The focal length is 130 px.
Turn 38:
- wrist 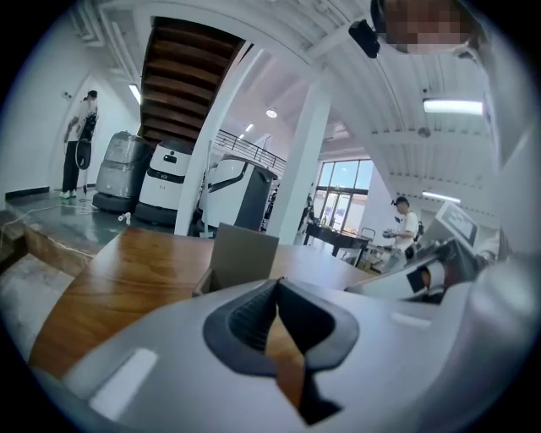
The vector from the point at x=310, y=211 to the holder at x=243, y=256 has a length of 410.3 cm.
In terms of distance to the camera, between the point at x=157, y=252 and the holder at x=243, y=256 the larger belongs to the point at x=157, y=252.
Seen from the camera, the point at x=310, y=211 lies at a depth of 405.7 cm.
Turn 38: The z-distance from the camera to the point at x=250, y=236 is 16.9 cm.
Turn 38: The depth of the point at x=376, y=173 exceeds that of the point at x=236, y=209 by 354.3 cm.
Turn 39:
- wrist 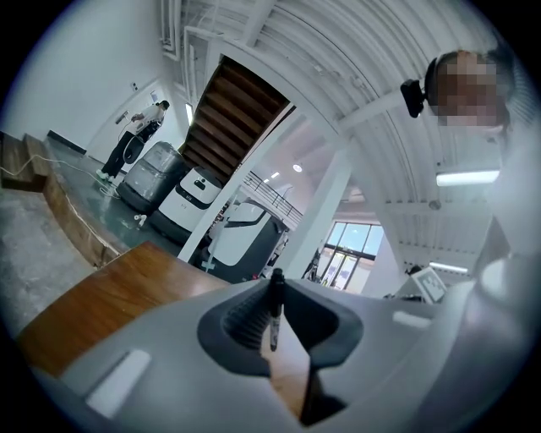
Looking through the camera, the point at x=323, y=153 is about 517.6 cm away.
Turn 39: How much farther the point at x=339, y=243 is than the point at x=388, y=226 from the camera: 475.7 cm.
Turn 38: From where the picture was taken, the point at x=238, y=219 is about 136.3 cm away.
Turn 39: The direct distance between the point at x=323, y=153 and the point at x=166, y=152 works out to 567.3 cm.
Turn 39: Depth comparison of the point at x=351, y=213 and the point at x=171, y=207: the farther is the point at x=351, y=213.
